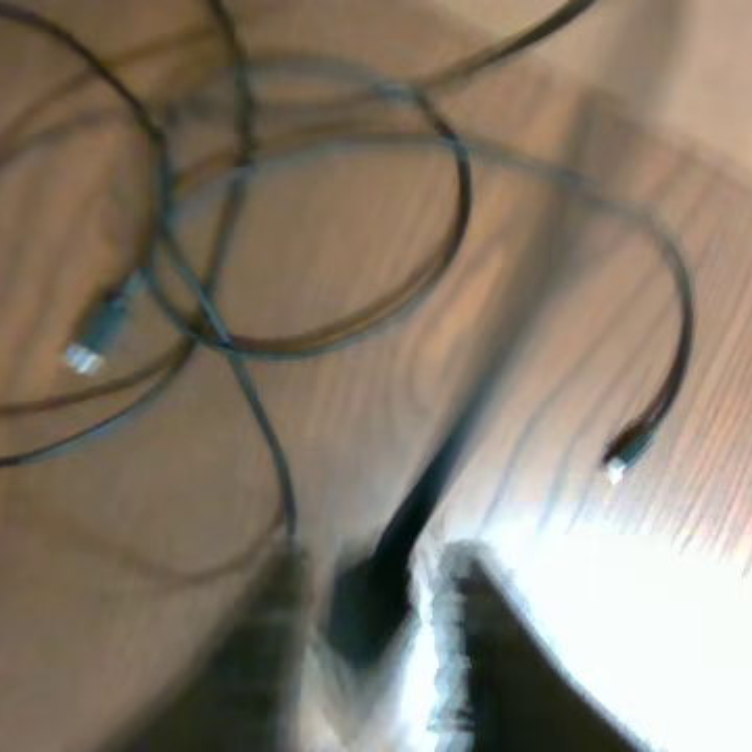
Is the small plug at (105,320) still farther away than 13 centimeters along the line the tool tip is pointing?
Yes.

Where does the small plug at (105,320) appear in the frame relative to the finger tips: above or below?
Above.

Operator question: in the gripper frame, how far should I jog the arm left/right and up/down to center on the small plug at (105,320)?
Left: 13.0 centimeters / down: 4.6 centimeters.

